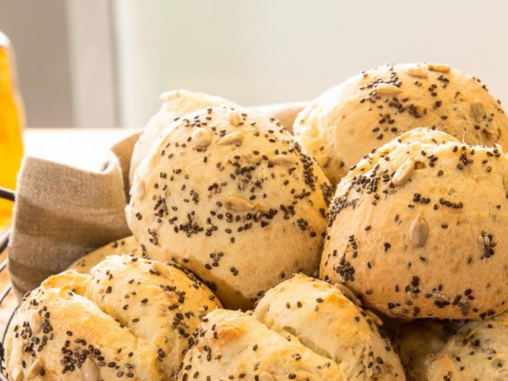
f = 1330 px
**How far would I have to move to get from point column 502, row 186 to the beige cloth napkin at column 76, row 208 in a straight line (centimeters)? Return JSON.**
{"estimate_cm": 17.8}

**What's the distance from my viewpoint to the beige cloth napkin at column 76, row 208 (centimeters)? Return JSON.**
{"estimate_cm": 50.3}

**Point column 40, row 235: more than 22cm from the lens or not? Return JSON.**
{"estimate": true}

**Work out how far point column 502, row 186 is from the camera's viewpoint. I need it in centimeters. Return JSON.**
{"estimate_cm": 40.8}

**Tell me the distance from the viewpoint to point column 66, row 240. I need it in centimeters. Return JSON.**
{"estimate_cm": 51.2}

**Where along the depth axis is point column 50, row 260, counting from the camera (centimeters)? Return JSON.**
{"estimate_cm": 50.9}

